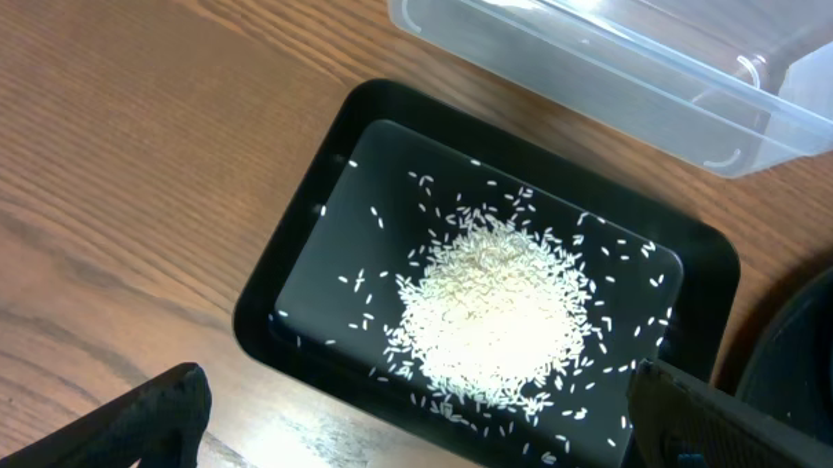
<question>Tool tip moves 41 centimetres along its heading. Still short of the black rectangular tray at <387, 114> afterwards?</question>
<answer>Nope.</answer>
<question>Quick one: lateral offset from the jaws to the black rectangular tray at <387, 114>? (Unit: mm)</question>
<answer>Left: 23 millimetres.</answer>
